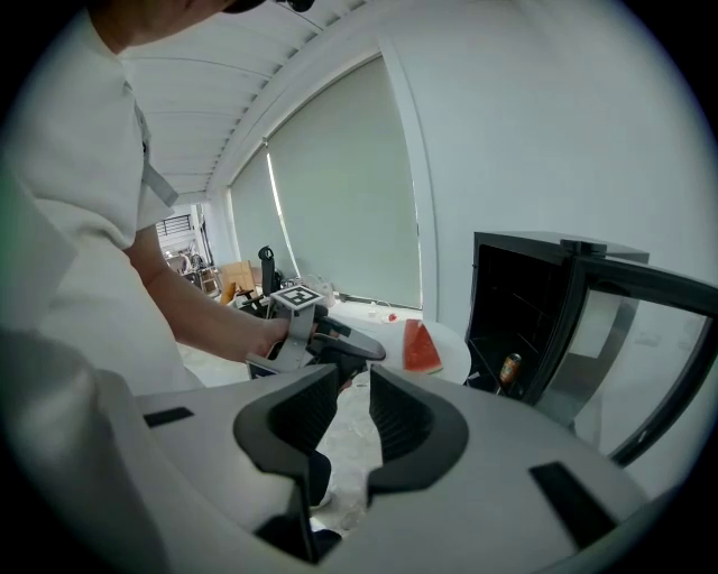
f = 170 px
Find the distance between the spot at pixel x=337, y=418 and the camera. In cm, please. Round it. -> ~99 centimeters
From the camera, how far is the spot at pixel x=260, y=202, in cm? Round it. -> ~222 centimeters
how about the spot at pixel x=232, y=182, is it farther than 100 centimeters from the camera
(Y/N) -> Y
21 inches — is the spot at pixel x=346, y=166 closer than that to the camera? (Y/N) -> N
